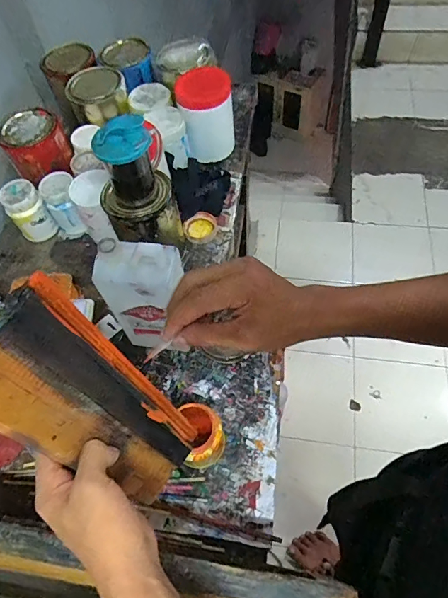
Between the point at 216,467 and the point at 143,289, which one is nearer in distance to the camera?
the point at 143,289

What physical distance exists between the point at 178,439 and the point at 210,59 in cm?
69.7

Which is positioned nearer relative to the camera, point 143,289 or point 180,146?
point 143,289

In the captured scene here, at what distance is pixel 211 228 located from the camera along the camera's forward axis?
74.4 cm

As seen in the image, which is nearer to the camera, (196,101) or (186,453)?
(186,453)

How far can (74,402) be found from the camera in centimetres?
31.2

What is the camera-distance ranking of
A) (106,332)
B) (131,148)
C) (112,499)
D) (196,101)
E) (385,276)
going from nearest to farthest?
(112,499)
(131,148)
(106,332)
(196,101)
(385,276)

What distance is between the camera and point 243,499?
52.1 cm

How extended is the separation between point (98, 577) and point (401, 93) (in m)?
2.519

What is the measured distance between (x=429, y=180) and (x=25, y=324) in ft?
5.997

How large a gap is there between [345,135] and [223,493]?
2.010 metres

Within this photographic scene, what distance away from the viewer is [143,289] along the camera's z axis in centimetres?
48.0

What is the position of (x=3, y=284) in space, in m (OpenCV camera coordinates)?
(-0.385, -0.025, 0.707)

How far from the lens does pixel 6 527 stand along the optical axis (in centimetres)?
38.7

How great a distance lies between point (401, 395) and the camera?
1.323 meters

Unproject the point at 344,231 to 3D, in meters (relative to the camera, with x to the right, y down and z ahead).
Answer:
(0.497, -0.281, 1.694)

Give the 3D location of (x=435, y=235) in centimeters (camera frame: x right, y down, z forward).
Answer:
(86.6, -26.1, 168.3)

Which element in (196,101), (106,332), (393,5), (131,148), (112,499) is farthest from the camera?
(393,5)

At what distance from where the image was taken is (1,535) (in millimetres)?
382

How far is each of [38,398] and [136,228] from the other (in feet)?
1.199

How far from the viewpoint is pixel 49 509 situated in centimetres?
30.3

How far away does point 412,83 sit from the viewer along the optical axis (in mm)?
2144

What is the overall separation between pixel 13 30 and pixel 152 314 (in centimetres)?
75.6
